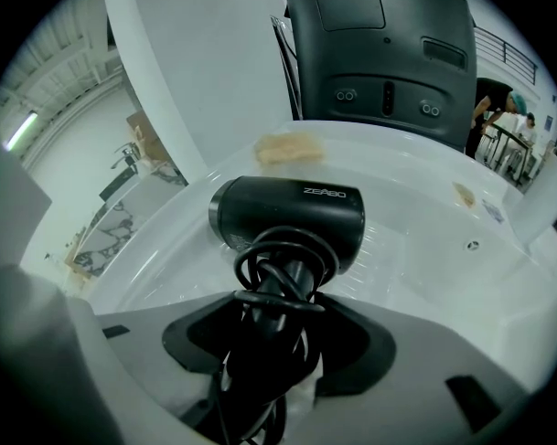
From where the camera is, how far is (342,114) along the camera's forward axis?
32.1cm

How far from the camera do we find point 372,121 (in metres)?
0.288

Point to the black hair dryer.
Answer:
[291, 215]

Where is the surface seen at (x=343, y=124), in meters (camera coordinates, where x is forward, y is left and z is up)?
(0.182, -0.104, 0.157)

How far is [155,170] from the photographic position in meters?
0.332

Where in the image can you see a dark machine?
[377,51]

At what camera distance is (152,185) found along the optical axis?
0.338m

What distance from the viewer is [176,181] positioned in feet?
1.310

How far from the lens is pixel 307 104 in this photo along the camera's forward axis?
35.4cm

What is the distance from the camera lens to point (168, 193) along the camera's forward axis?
0.391 m

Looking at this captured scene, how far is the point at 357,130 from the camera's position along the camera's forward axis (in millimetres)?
169
